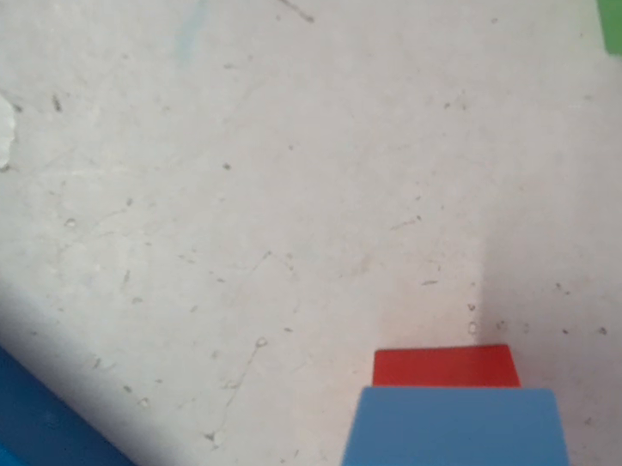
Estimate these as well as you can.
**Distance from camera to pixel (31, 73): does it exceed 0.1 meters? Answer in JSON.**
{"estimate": true}

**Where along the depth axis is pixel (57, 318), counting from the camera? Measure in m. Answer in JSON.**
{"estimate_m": 0.143}

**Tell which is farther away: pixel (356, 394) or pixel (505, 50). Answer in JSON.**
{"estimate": "pixel (356, 394)"}

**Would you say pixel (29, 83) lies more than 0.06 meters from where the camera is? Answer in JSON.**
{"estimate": true}

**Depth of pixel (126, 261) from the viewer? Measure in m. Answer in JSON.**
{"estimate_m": 0.137}

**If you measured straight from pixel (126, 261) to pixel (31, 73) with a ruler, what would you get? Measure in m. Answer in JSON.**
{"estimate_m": 0.038}

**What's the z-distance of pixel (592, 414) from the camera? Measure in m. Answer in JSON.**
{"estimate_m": 0.133}

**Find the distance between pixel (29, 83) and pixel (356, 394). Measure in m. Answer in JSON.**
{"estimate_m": 0.089}

